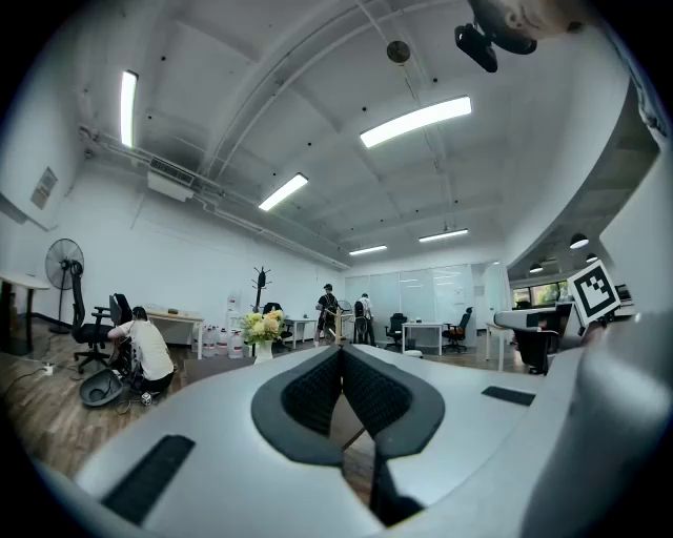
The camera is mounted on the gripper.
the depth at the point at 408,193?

11.2 ft

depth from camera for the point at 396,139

7.1 ft

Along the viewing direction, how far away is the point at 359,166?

9.1 ft

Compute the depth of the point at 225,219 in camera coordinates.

10.1 ft

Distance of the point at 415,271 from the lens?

15.6 ft

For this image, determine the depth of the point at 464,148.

6.4 ft

